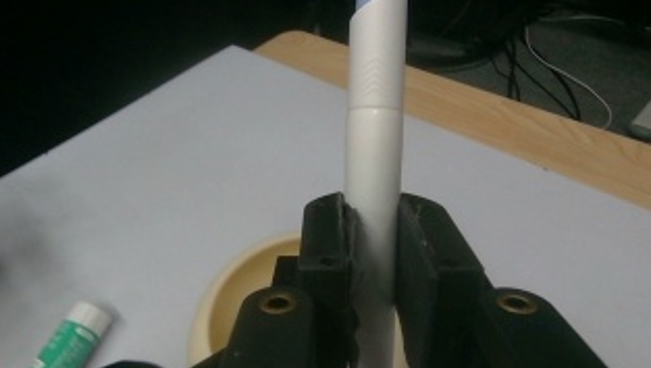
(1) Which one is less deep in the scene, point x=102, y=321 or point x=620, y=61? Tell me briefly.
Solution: Going with point x=102, y=321.
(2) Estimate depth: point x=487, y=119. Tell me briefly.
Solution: Maybe 17.3 inches.
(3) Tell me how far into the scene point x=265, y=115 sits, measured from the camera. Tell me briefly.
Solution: Maybe 18.0 inches.
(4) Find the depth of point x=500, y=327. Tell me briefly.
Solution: It's roughly 2.5 inches from the lens.
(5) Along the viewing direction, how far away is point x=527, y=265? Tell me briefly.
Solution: Around 11.5 inches.
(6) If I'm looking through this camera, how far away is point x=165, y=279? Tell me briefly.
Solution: Around 12.8 inches.
